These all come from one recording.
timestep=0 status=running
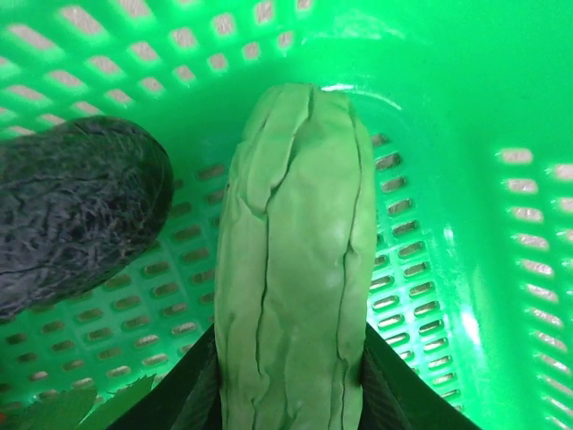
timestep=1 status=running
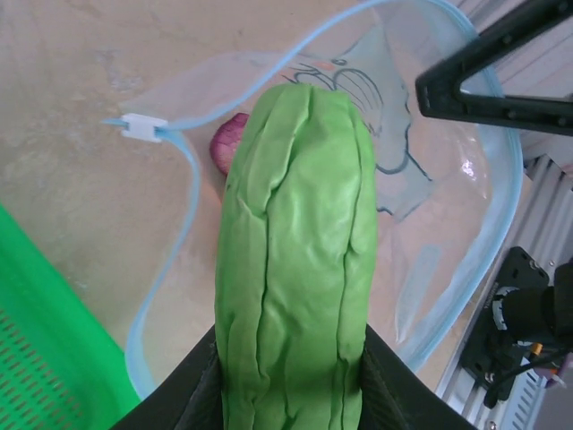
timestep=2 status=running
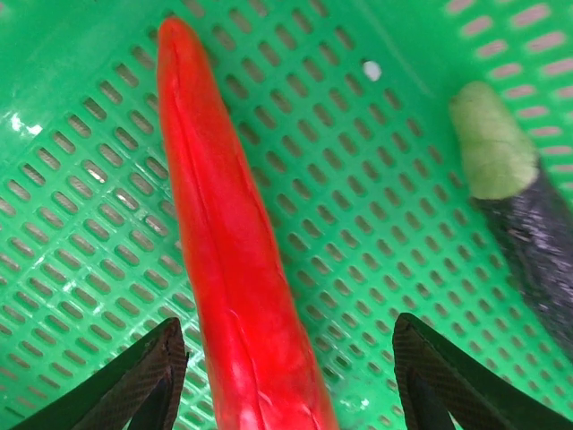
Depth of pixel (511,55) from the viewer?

Close to 8.6cm.

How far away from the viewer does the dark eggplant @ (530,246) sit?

Approximately 10.1cm.

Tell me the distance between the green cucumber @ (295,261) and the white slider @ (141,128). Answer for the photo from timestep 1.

Looks like 33.1cm.

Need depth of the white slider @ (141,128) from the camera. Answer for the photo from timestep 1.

35.4cm.

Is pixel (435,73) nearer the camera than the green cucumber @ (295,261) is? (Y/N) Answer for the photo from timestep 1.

N

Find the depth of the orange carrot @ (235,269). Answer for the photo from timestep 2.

Maybe 8.8cm.

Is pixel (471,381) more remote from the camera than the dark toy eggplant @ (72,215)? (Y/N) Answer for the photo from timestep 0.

Y

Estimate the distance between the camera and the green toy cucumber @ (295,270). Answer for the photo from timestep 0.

About 6.7cm.

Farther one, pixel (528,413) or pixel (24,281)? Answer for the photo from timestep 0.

Pixel (528,413) is more distant.

